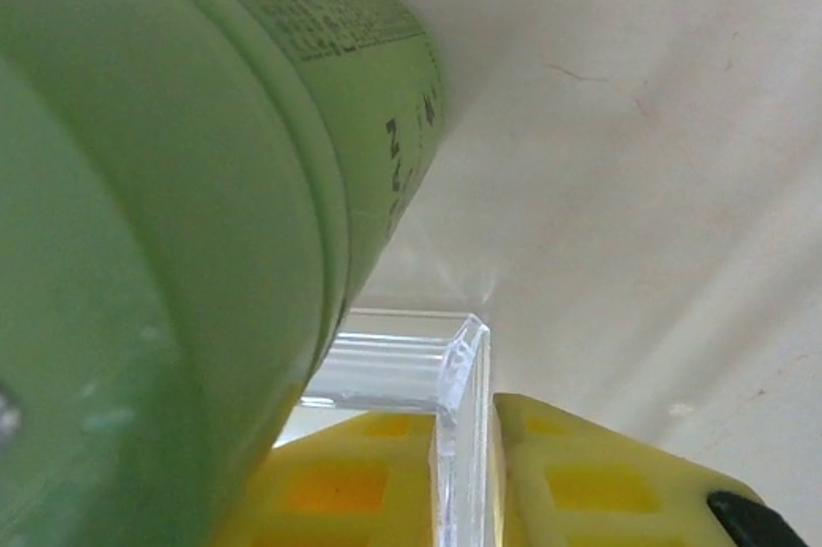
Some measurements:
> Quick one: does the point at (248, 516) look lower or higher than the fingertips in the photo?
lower
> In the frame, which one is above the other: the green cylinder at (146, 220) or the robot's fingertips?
the green cylinder at (146, 220)
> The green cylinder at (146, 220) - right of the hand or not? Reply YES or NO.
NO
